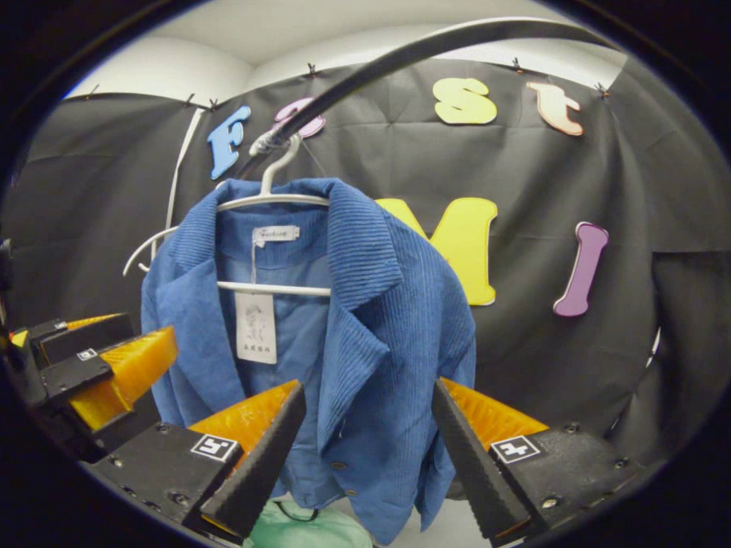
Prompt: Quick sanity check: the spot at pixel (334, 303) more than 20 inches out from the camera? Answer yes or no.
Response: No

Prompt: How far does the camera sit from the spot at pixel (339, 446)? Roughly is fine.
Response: 10 inches

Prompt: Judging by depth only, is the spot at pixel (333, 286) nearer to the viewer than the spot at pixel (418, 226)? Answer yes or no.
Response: Yes

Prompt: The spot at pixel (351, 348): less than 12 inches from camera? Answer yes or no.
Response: Yes

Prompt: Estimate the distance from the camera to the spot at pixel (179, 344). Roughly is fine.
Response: 8 inches

